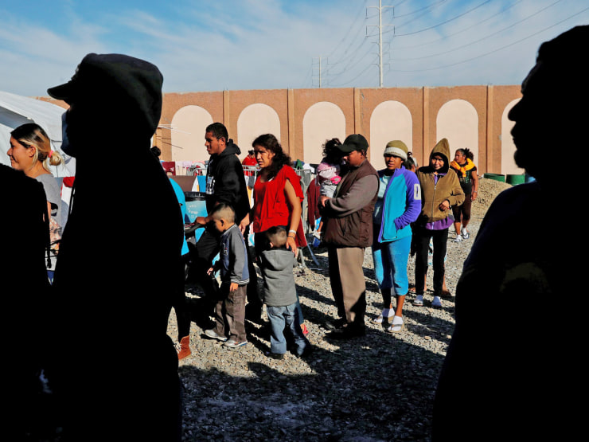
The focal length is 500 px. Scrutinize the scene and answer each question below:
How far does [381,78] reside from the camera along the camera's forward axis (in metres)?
50.4

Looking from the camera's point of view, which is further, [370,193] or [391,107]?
[391,107]

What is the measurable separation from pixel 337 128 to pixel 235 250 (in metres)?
27.9

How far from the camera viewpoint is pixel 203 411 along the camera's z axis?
12.1 feet

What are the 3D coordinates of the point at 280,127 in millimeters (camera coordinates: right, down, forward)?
(-895, -5974, 32065)

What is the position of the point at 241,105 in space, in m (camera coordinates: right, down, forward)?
(-3.40, -7.41, 32.10)

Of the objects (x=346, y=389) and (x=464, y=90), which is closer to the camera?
(x=346, y=389)

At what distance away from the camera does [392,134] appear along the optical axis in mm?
31465

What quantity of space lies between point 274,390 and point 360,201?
204 cm

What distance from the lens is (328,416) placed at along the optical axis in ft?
11.8

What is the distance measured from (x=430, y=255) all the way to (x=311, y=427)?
22.3ft

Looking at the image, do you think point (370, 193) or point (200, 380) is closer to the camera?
point (200, 380)

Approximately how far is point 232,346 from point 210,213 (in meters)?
1.35

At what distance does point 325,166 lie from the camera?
782cm

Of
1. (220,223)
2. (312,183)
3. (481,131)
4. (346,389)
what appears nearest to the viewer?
(346,389)

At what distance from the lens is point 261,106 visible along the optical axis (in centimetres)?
3219

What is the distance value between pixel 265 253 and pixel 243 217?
1.01m

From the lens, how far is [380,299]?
22.8 feet

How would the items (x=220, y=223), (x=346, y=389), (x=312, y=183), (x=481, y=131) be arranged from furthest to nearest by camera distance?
1. (x=481, y=131)
2. (x=312, y=183)
3. (x=220, y=223)
4. (x=346, y=389)

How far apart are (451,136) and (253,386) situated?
98.6 feet

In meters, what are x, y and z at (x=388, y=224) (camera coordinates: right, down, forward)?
(1.01, 0.03, 5.38)

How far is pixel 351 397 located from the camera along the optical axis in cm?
391

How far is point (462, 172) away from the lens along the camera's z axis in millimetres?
11082
